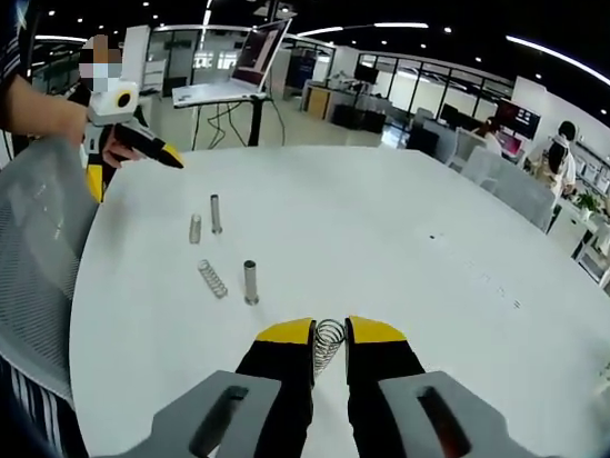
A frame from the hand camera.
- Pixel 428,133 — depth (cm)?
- 400.7 cm
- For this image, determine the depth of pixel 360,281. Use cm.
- 29.2 cm
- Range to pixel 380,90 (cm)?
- 493.1 cm
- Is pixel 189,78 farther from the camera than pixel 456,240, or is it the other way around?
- pixel 189,78
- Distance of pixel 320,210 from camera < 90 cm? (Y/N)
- Y
